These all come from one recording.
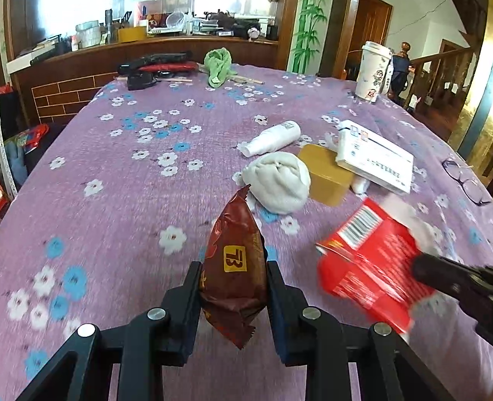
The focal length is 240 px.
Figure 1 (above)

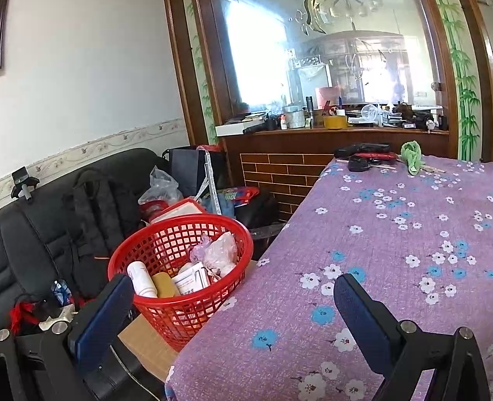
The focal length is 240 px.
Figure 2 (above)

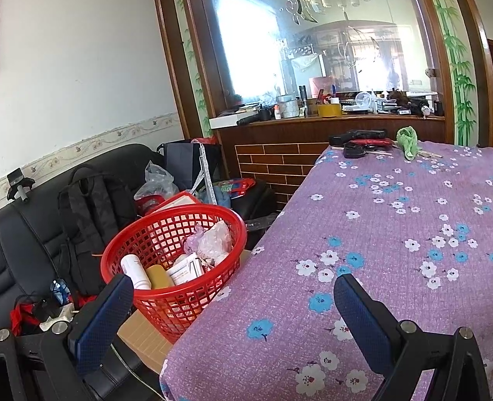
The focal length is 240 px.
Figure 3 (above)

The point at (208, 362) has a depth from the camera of 16.5 centimetres.
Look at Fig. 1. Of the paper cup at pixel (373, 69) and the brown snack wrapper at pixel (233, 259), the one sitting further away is the paper cup.
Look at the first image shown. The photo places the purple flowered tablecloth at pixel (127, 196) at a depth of 21.3 centimetres.
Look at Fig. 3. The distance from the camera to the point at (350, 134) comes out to 70.6 centimetres.
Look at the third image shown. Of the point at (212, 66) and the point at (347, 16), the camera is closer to the point at (347, 16).
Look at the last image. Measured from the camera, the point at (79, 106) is 105.5 centimetres away.
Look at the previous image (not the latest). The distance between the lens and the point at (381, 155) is 64.2 centimetres.
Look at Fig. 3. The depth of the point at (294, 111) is 109.7 centimetres.
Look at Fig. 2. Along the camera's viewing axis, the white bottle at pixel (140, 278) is 29.8 centimetres out.
